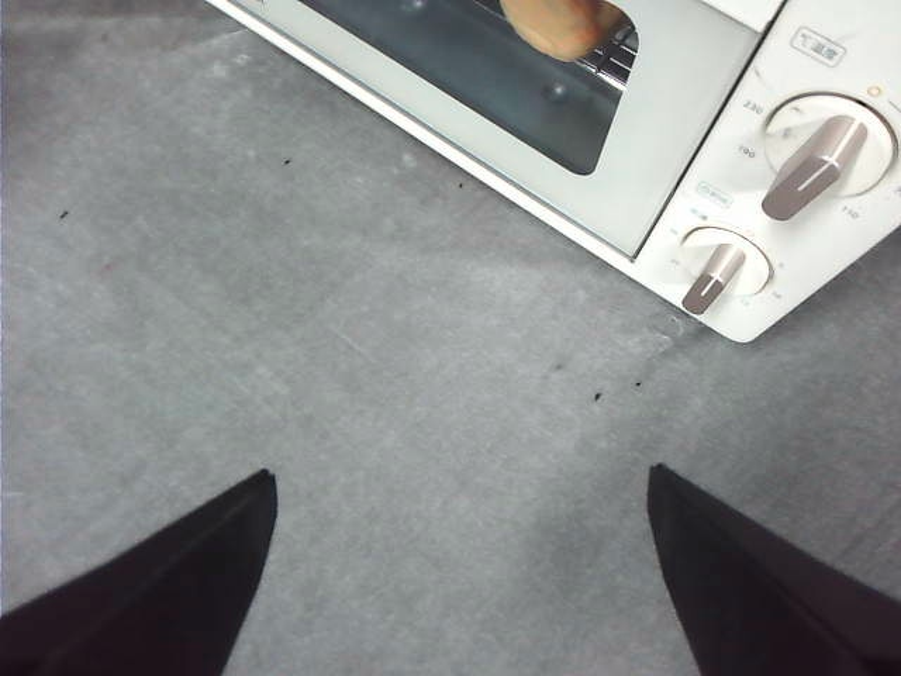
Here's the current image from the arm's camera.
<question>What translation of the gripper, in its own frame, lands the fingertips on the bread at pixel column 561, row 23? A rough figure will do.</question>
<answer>4 cm to the right; 10 cm up; 18 cm forward</answer>
